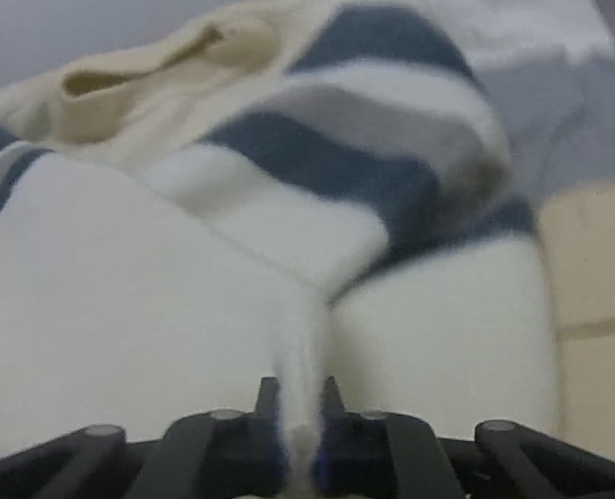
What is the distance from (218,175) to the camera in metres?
0.310

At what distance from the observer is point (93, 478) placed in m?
0.074

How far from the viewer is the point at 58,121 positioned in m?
0.456

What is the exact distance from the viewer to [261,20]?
1.541ft

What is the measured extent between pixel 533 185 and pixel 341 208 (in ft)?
0.397

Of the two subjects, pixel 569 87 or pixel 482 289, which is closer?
pixel 482 289

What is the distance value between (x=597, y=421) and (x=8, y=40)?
1.464 metres

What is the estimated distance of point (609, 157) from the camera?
0.313 m

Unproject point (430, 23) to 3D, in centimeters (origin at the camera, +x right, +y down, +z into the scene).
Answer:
(8.6, -15.7, 36.8)

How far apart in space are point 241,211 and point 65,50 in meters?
1.176

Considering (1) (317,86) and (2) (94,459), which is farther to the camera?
(1) (317,86)

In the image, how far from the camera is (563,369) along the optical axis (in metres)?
0.217

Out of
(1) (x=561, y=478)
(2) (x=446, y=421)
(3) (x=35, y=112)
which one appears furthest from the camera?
(3) (x=35, y=112)

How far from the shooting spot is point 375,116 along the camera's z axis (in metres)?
0.312

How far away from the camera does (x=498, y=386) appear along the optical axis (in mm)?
201

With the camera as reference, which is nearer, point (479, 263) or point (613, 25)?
point (479, 263)

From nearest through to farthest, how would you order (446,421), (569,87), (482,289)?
(446,421), (482,289), (569,87)

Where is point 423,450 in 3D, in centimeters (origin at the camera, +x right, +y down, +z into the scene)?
(1.9, 3.2, 8.5)

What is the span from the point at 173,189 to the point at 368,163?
108 millimetres

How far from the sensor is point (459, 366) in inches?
8.31

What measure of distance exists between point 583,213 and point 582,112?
0.105 meters

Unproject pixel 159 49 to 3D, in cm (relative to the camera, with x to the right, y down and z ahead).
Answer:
(-13.0, -17.7, 46.9)

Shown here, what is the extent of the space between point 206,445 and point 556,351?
0.177 m
